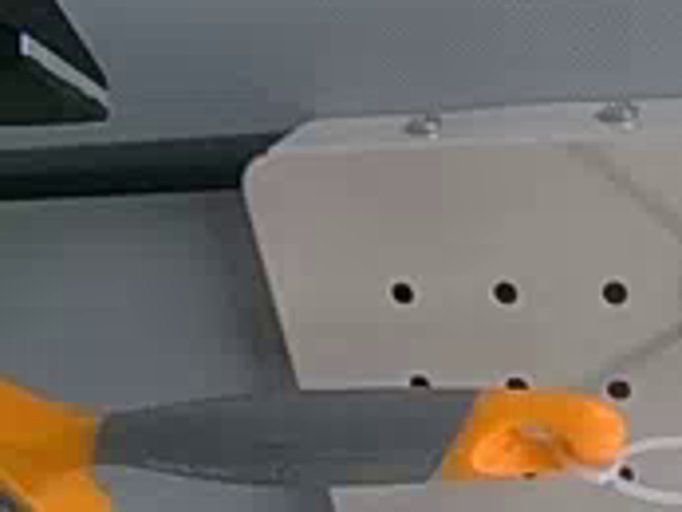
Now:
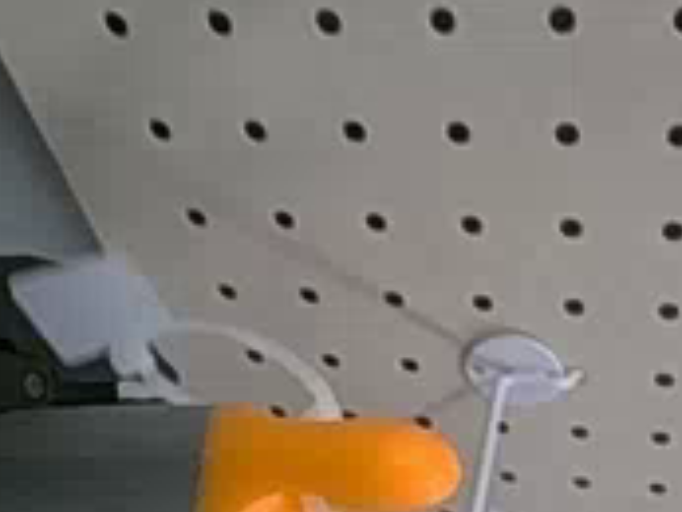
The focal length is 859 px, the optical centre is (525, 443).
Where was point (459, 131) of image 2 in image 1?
out of view
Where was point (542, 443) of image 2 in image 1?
out of view
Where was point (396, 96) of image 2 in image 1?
out of view
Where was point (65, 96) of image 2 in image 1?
[372, 510]
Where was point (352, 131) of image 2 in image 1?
out of view
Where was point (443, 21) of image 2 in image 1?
out of view
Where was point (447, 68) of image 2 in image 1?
out of view
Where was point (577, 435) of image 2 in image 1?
out of view
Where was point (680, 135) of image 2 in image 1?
out of view
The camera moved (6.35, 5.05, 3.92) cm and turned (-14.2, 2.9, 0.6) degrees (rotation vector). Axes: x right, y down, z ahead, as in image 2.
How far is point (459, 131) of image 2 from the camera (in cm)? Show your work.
Same point in image 1: out of view, so can't triangulate
Estimated depth ~ 22.6 cm
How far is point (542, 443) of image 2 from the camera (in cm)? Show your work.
Same point in image 1: out of view, so can't triangulate
Estimated depth ~ 31.6 cm
